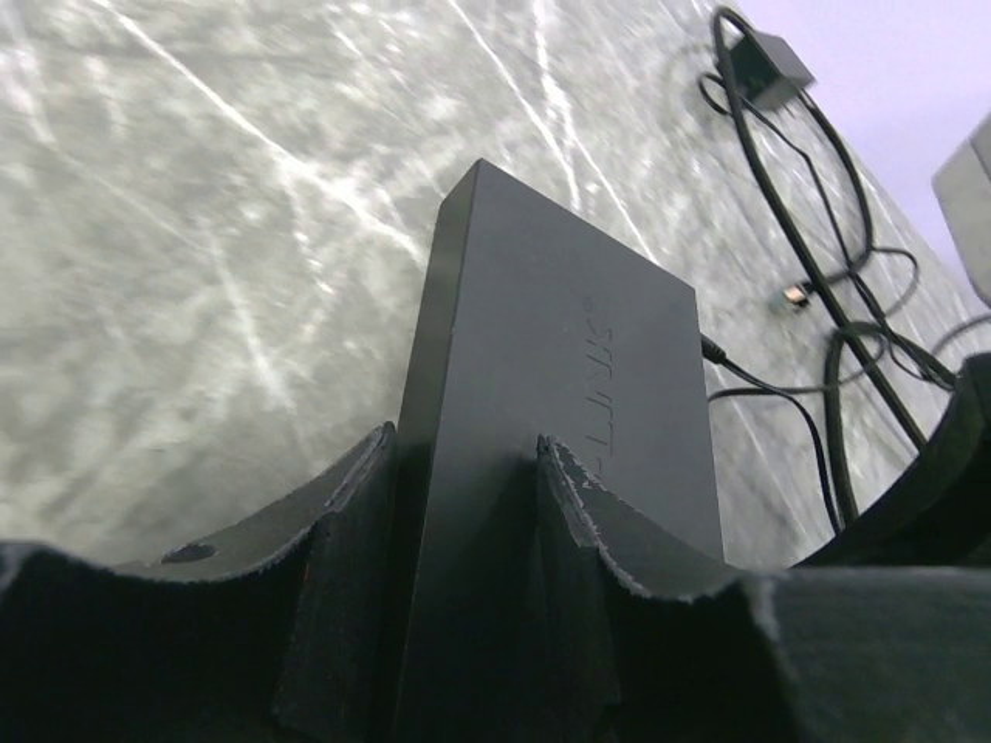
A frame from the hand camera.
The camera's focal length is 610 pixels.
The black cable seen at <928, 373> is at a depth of 0.413 m.
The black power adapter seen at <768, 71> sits 0.403 m from the camera.
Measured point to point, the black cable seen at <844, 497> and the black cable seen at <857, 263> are 0.214 m apart.
